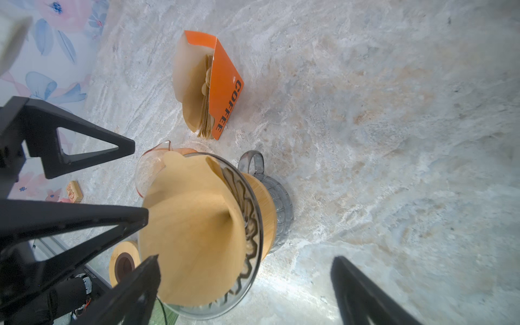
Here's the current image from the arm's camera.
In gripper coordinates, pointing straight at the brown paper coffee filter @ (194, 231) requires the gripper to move down.
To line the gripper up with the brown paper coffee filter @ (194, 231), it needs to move 4.9 centimeters left.
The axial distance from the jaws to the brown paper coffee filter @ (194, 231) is 6.8 centimeters.
